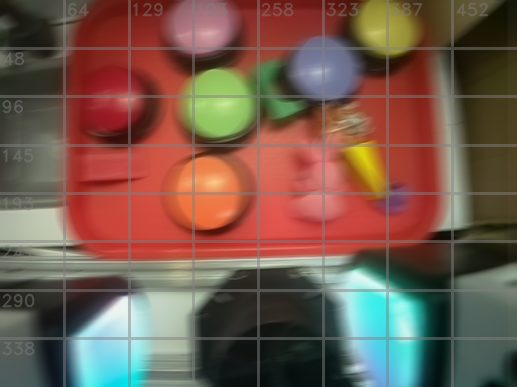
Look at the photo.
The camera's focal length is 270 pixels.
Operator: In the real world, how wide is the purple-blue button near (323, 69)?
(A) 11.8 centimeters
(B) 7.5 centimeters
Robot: B
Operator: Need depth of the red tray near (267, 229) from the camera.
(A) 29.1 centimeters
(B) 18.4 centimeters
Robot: A
